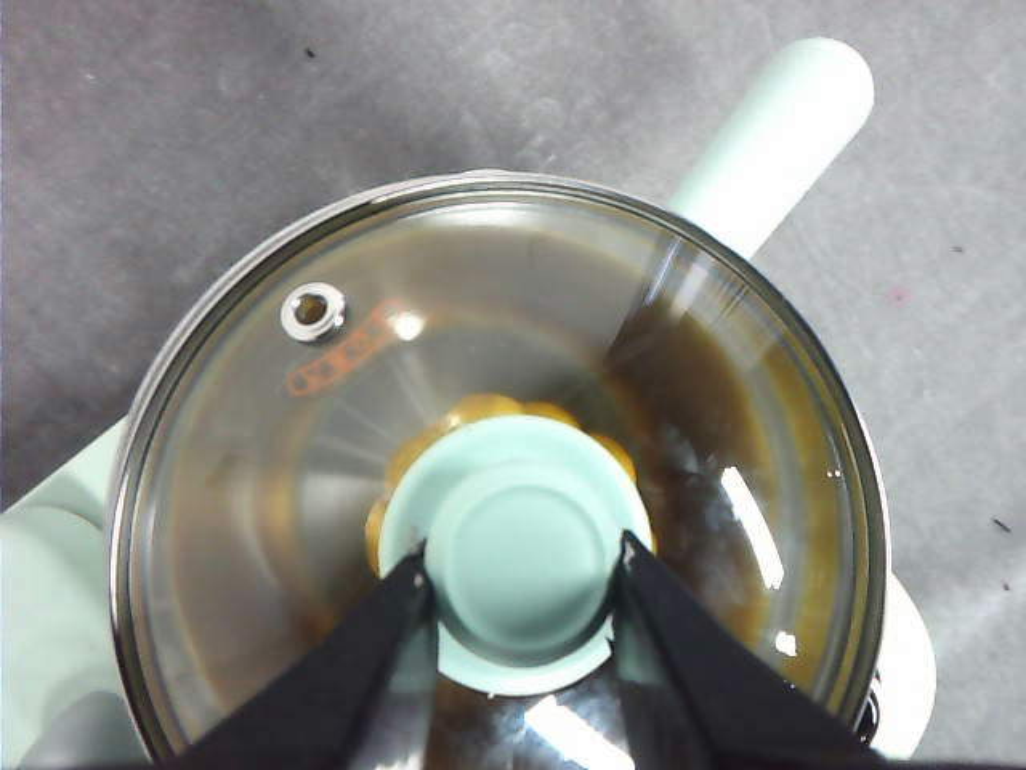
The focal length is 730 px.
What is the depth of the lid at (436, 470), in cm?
15.0
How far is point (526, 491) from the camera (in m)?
0.11
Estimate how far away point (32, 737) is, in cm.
19.0
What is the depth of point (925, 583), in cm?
31.5
